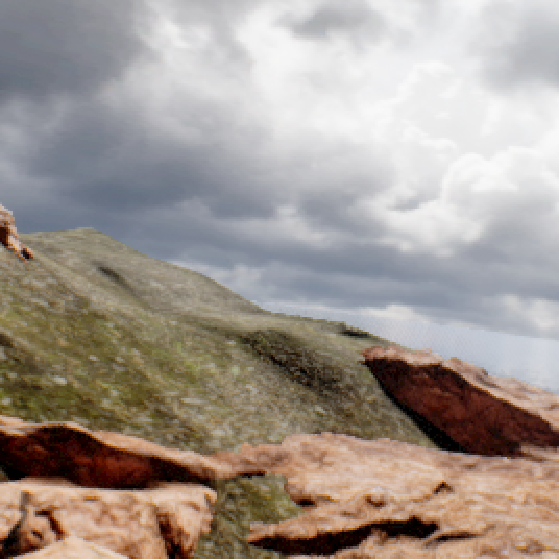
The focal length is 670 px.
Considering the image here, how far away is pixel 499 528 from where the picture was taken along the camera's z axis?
48.9m

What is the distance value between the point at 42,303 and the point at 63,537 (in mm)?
35706

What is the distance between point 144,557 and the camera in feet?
142

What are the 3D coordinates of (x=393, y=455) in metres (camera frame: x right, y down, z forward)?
(10.77, 15.24, 66.20)

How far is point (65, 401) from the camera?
5785 cm

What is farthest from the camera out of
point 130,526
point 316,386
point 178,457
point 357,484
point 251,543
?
point 316,386

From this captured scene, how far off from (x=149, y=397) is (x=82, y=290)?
22.9 meters

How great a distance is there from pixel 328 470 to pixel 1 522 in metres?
28.5

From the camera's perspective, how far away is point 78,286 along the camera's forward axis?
3234 inches

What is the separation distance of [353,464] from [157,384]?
1911 cm

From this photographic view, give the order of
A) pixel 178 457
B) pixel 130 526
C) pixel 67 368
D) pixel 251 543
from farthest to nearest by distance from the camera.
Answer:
pixel 67 368, pixel 178 457, pixel 251 543, pixel 130 526

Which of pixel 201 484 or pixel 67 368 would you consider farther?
pixel 67 368

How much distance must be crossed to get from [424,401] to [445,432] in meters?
4.07

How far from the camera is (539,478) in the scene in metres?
66.4

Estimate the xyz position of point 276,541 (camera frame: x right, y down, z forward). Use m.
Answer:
(0.08, 16.45, 49.58)

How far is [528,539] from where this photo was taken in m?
48.8

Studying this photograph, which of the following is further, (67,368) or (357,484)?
(67,368)

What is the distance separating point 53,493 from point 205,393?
26102 mm

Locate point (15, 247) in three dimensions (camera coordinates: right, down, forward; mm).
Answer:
(-30678, -4739, 81746)

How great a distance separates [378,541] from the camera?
49.4 meters

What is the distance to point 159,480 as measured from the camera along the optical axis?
51875 millimetres

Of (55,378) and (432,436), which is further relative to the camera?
(432,436)

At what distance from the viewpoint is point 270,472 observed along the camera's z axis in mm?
58479
